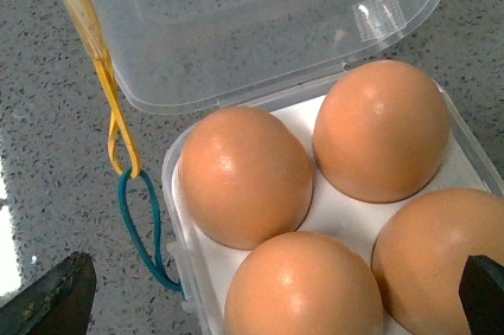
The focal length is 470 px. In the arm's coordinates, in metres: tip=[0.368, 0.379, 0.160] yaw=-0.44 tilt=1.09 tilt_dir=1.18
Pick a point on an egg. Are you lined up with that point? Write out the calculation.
Egg: at (304, 317)
Where the gripper would land if lowered vertically: (269, 293)
Gap right in the image ≈ 0.007 m
Gap up in the image ≈ -0.006 m
Image right, in the arm's axes = (cos(yaw), sin(yaw)) = (cos(-0.44), sin(-0.44)) = (0.905, -0.426)
Image up, in the arm's axes = (-sin(yaw), cos(yaw)) = (0.426, 0.905)
Move = gap right · image right + gap up · image up = 0.007 · (0.905, -0.426) + (-0.006) · (0.426, 0.905) = (0.004, -0.008) m
Goal = tip + move = (0.368, 0.379) + (0.004, -0.008) = (0.372, 0.371) m
Length of the move = √(0.004² + (-0.008)²) = 0.009 m
Lined up (within 0.02 m)? 0.009 < 0.02, so yes
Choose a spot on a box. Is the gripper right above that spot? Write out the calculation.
Box: at (344, 216)
Where the gripper would land if lowered vertically: (269, 293)
Gap right in the image ≈ 0.024 m
Gap up in the image ≈ 0.030 m
Image right, in the arm's axes = (cos(yaw), sin(yaw)) = (cos(-0.44), sin(-0.44)) = (0.905, -0.426)
Image up, in the arm's axes = (-sin(yaw), cos(yaw)) = (0.426, 0.905)
Move = gap right · image right + gap up · image up = 0.024 · (0.905, -0.426) + 0.030 · (0.426, 0.905) = (0.035, 0.017) m
Goal = tip + move = (0.368, 0.379) + (0.035, 0.017) = (0.403, 0.396) m
Length of the move = √(0.035² + 0.017²) = 0.039 m
Lined up (within 0.02 m)? 0.039 ≥ 0.02, so no
